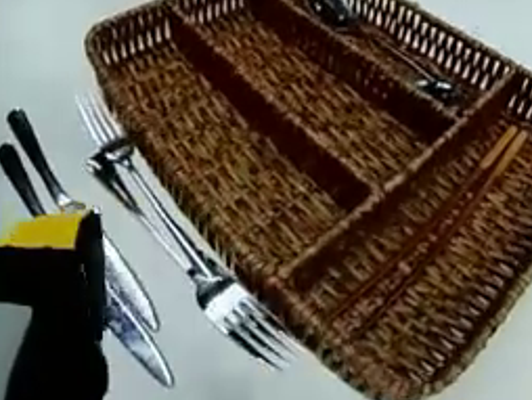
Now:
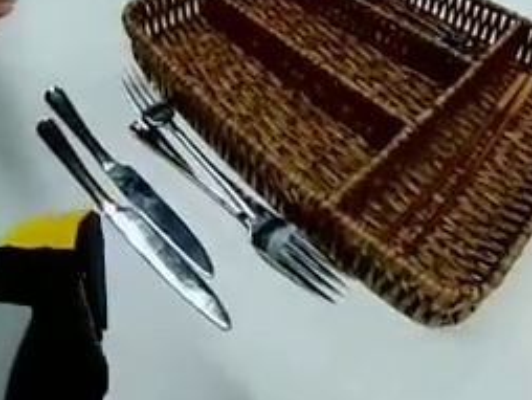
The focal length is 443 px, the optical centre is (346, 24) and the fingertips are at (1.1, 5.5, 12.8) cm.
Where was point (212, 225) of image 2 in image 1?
[161, 277]
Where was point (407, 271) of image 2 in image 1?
[354, 359]
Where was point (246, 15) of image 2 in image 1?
[213, 49]
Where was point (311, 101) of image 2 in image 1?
[276, 148]
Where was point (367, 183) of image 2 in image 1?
[326, 251]
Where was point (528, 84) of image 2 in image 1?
[518, 140]
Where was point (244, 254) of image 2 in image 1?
[191, 310]
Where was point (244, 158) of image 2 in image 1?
[195, 211]
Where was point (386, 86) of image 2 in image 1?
[360, 136]
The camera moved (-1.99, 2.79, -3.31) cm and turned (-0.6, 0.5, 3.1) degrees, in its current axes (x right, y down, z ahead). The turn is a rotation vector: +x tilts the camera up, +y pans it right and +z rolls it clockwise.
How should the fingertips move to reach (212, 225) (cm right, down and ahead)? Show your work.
In image 1: (161, 277)
Lens distortion: too large to triangulate
Depth by eye: about 24.9 cm
Right of the camera: about -8.5 cm
Down from the camera: about 12.7 cm
Offset = (right, down, depth) - fingertips = (-8.5, 12.7, 24.9) - (1.1, 5.5, 12.8) = (-9.6, 7.2, 12.1) cm
Is that point where the fingertips would close? no
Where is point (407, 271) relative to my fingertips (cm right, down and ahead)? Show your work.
In image 1: (354, 359)
Lens distortion: too large to triangulate
Depth by eye: about 18.8 cm
Right of the camera: about 2.9 cm
Down from the camera: about 11.9 cm
Offset = (right, down, depth) - fingertips = (2.9, 11.9, 18.8) - (1.1, 5.5, 12.8) = (1.8, 6.4, 6.0) cm
Is that point where the fingertips would close? no
